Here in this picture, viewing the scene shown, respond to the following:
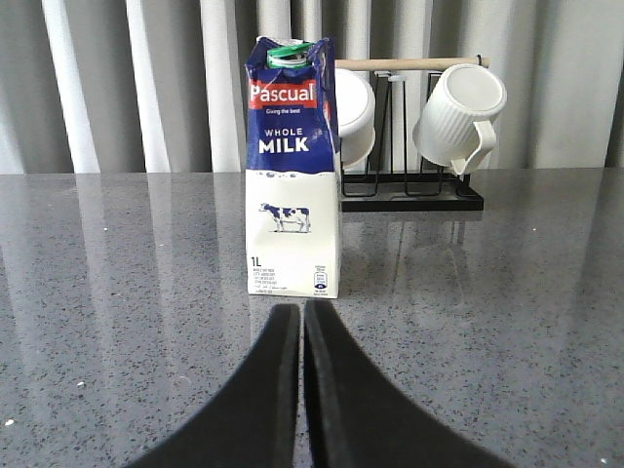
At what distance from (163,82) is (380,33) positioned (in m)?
0.333

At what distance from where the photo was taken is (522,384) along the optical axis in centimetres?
29.3

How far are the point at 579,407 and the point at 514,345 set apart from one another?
61 mm

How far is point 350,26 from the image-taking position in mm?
679

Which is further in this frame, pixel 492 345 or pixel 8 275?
pixel 8 275

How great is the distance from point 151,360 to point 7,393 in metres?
0.084

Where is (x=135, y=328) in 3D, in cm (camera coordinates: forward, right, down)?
(35.8, -13.2, 8.6)

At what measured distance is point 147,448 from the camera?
0.251 metres

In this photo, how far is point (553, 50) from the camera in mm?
739

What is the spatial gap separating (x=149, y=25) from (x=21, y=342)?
0.502m

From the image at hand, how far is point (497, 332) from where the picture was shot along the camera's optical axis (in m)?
0.344

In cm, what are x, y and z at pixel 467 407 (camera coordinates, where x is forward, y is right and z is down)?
(27.6, 8.9, 11.1)

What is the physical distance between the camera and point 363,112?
1.680 feet

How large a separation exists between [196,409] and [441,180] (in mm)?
432

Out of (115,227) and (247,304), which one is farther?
(115,227)

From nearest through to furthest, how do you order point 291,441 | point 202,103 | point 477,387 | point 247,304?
point 291,441 → point 477,387 → point 247,304 → point 202,103

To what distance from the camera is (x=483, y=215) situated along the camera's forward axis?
0.567m

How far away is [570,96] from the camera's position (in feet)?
2.481

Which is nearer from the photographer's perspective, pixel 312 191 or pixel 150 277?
pixel 312 191

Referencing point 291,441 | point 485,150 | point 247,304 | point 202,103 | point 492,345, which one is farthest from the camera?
point 202,103

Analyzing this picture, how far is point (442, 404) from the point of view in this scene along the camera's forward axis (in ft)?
0.912

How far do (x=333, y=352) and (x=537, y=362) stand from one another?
276mm

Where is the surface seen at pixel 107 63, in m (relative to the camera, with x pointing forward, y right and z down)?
(0.735, -0.313, -0.227)
